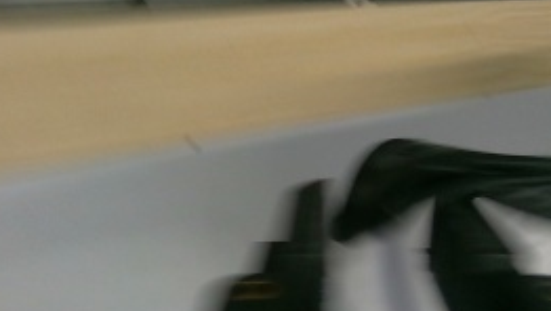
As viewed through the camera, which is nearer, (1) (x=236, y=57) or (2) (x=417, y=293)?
(2) (x=417, y=293)

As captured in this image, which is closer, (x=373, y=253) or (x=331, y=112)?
(x=373, y=253)

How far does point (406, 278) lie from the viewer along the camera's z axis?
231 mm

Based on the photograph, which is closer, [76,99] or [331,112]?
[76,99]

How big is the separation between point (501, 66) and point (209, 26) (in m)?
0.23

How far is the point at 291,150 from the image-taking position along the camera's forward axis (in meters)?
0.25

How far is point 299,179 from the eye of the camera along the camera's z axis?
0.24 metres

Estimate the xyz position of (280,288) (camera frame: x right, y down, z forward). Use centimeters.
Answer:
(0.1, 2.1, 7.1)

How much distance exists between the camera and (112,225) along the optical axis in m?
0.21

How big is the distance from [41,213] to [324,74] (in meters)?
0.18

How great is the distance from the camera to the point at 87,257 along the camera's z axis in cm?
20.2

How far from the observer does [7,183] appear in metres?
0.21

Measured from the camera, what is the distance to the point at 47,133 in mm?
240

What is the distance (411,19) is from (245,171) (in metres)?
0.19

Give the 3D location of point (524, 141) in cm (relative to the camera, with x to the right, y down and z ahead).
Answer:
(17.0, -1.0, 29.3)

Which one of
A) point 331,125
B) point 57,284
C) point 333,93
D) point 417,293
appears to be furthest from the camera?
point 333,93

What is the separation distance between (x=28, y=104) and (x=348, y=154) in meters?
0.16

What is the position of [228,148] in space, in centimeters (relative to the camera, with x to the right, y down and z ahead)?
(-2.3, -0.3, 23.8)

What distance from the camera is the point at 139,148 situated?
24.7 cm

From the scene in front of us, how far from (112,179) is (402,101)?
0.19m

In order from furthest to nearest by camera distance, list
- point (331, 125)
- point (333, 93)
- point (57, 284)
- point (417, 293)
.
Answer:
point (333, 93) > point (331, 125) > point (417, 293) > point (57, 284)

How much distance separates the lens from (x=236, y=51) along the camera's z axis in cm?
29.0
